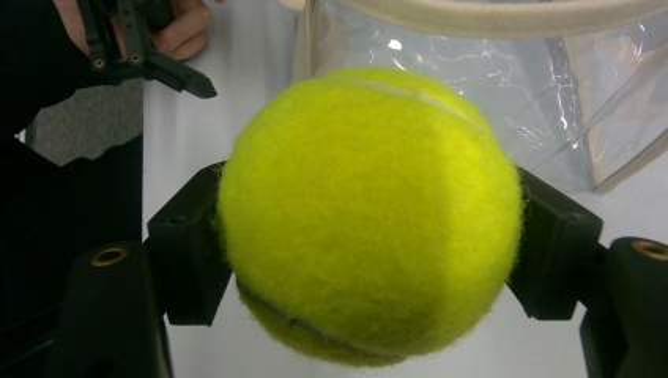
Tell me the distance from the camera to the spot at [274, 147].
2.7 inches
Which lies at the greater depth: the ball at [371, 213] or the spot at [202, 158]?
The spot at [202, 158]
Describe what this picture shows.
A black gripper holds a bright yellow-green tennis ball above a white surface, with a clear, beige-trimmed container at the upper right and a person's hand beside another black gripper-like device at the upper left.
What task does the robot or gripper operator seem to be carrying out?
An object is being gripped and moved over a white table, near a clear container with beige edging.
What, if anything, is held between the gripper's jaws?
The gripper is holding a fuzzy yellow-green tennis ball.
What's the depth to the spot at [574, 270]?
3.0 inches
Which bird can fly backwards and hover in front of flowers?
The hummingbird can fly backwards and hover in front of flowers.
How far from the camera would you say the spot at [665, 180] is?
11.2 inches
